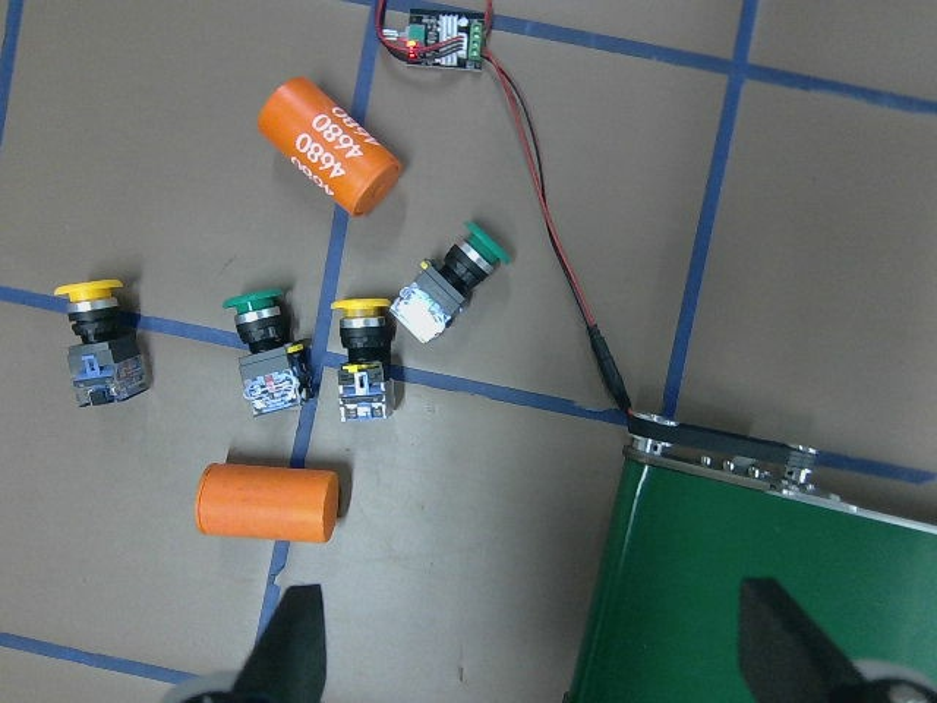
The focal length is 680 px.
1. Which arrow key, right or left, moves a cursor on this image from the green cap @ 479,240 toward the orange cylinder @ 316,135?
left
2. To keep clear of the orange cylinder @ 316,135, should the operator jog the gripper to the right or left, as seen in the camera image?
right
